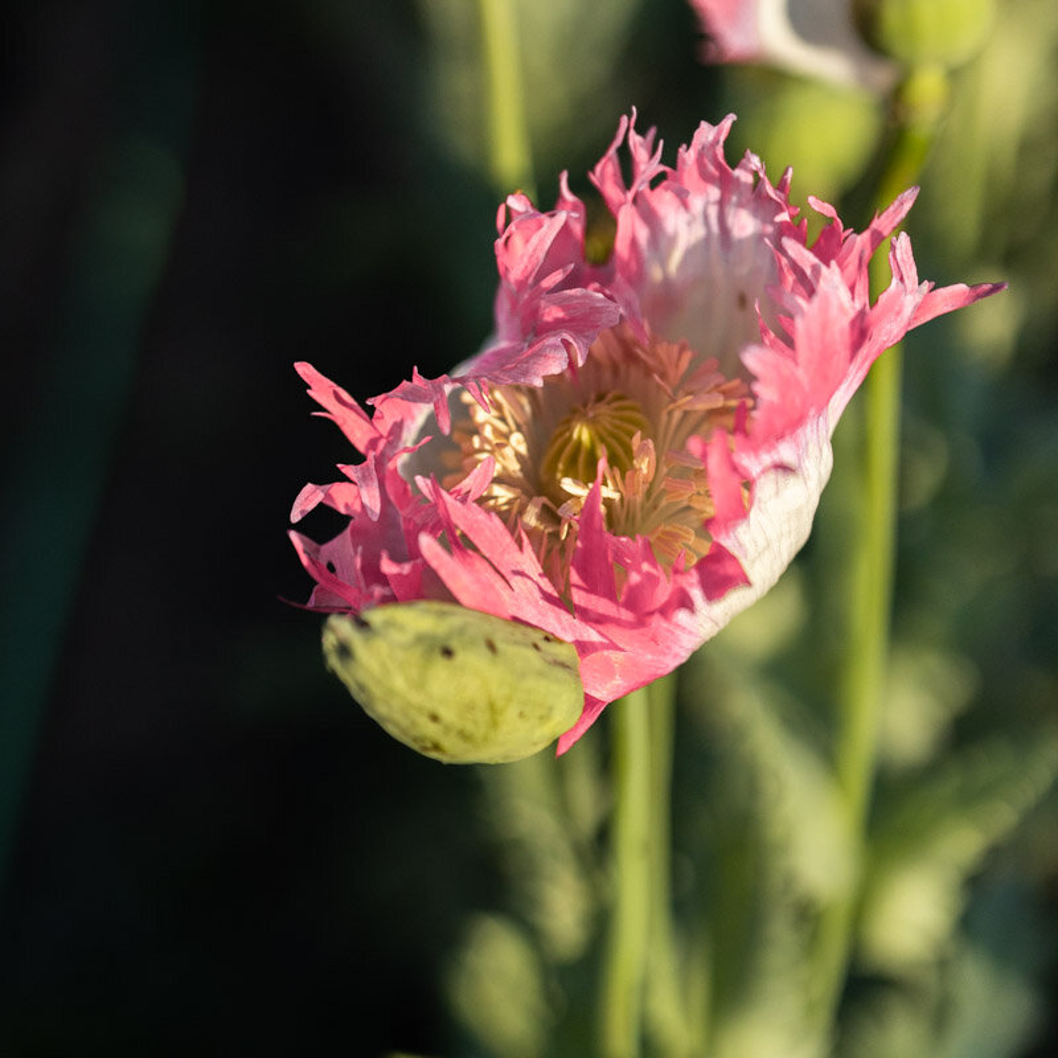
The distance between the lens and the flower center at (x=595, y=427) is 7.5 inches.
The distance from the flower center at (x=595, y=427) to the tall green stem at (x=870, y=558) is 1.6 inches.
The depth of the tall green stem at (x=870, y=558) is 8.4 inches.
